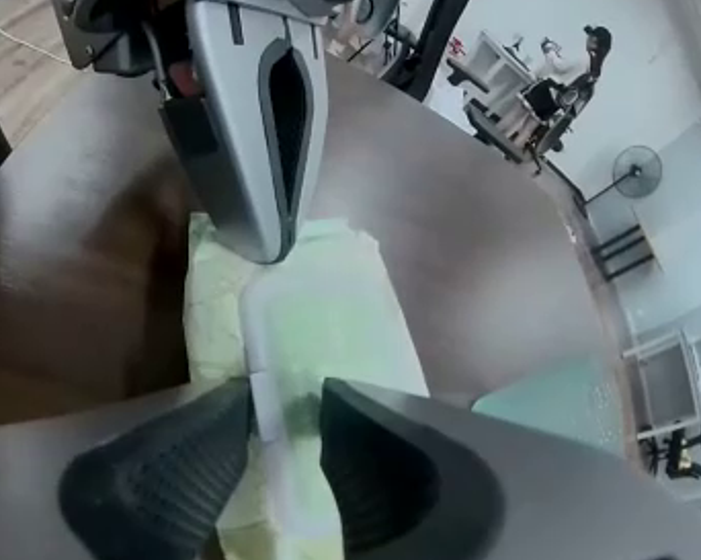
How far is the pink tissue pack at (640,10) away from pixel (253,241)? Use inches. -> I can't tell, because I don't see any pink tissue pack.
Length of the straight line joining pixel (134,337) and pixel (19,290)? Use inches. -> 2.6 inches.
